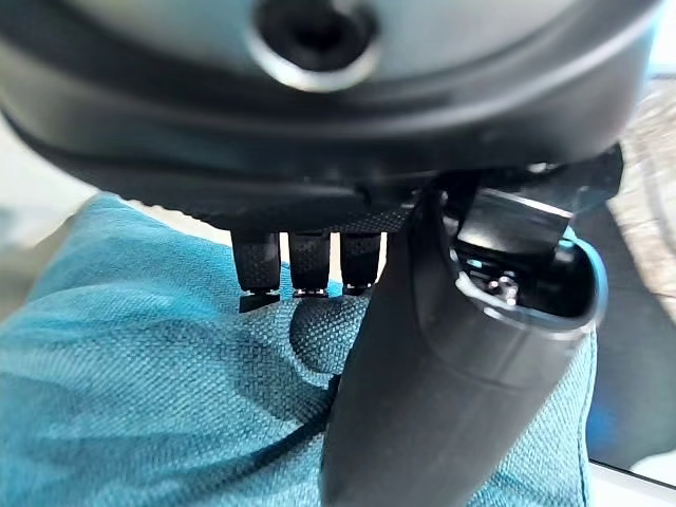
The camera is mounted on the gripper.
At what distance from the camera does the spot at <464, 255> appear (cm)?
Answer: ~6.6 cm.
What's farther from the viewpoint: the spot at <477, 220> or the spot at <368, 224>?
Answer: The spot at <368, 224>.
Along the viewing direction, how far away is the spot at <300, 190> (cm)?
Answer: ~6.2 cm.
Is the spot at <225, 30> or is the spot at <444, 448> the farther one from the camera?
Answer: The spot at <444, 448>.
How far is the spot at <414, 299> from where the picture was taken (cm)?
Answer: ~6.1 cm.
Between the spot at <464, 255> and the spot at <444, 448>, what's the distance (cm)?
Answer: ~4.0 cm.
how far the spot at <368, 224> from the spot at <477, 220>
(in cm)
Answer: ~3.0 cm.
How far apart, point to point, are the spot at <300, 190> and the spot at <225, 30> (cm)?
Answer: ~2.7 cm.
